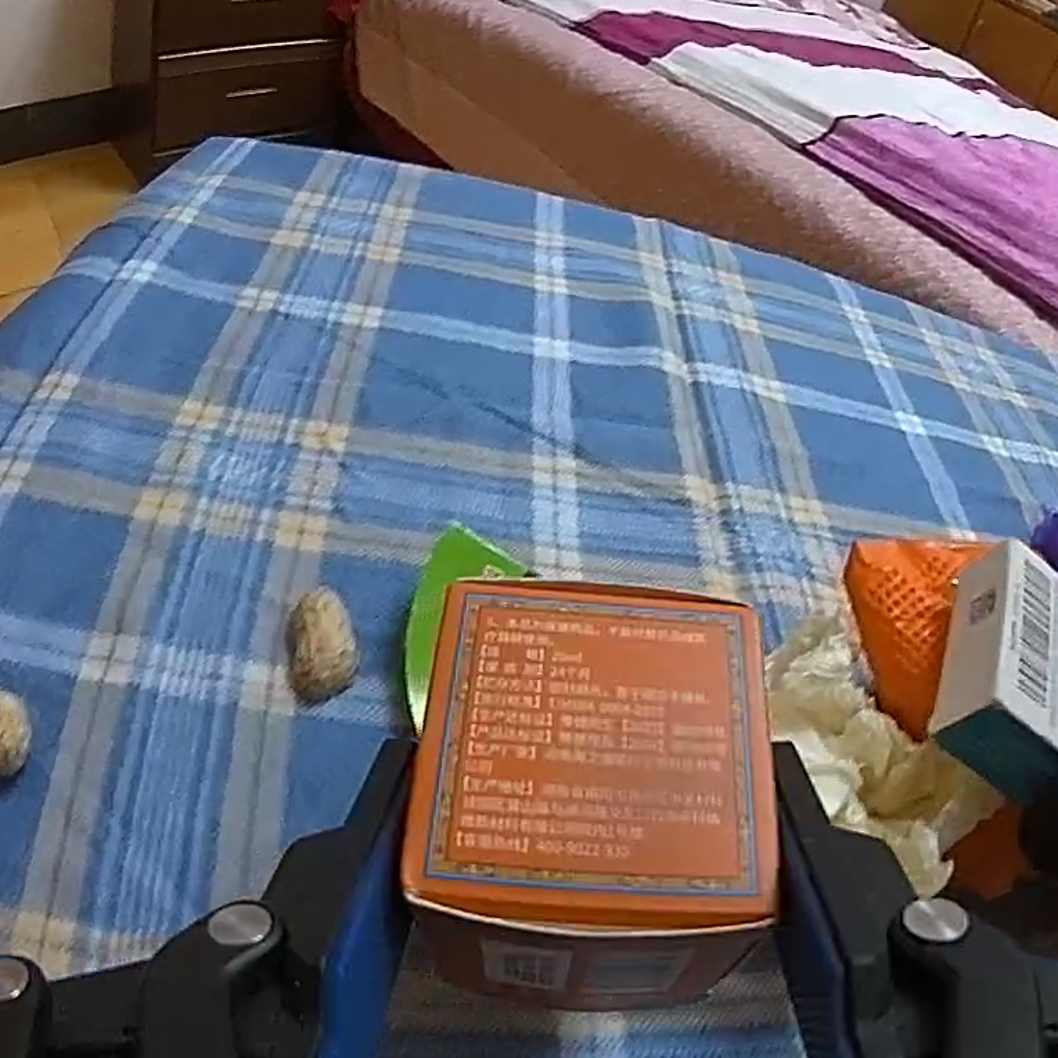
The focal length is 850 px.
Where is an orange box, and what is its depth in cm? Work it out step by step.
Position in the image: (590, 837)
Endpoints: (412, 785), (774, 808)
Size in pixels = sqrt((774 - 412)^2 + (808 - 785)^2) = 363 px
Actual size: about 4.4 cm
Distance = focal length * actual size / size in pixels = 850 * 4.4 / 363 = 10.3 cm
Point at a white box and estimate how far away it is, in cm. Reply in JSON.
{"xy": [1051, 700], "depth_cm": 14.7}
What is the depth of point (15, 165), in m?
1.36
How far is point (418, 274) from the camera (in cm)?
30.6
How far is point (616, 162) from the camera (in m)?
1.04
